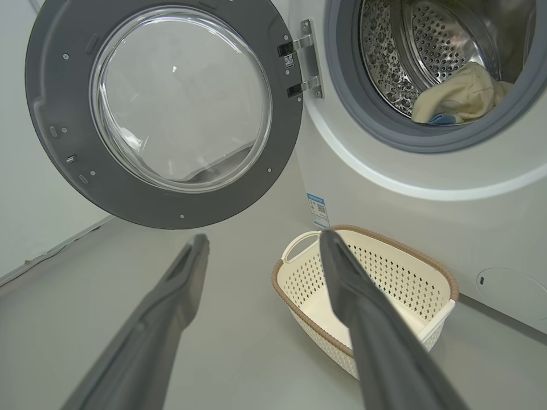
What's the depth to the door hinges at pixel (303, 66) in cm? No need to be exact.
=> Roughly 57 centimetres from the viewpoint.
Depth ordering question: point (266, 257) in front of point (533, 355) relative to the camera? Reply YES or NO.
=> NO
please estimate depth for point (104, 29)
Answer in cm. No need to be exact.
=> Estimated at 41 centimetres.
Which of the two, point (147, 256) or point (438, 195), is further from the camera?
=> Point (147, 256), by depth.
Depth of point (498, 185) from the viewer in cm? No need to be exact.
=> That's 41 centimetres.
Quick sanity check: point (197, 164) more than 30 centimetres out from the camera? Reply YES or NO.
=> YES
